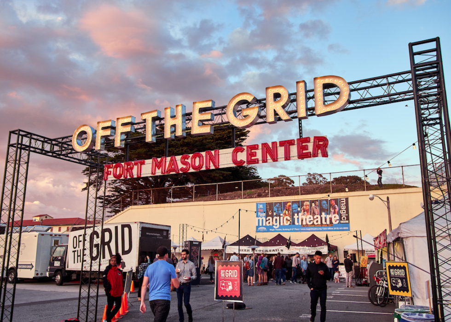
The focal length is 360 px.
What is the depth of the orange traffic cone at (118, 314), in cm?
949.2
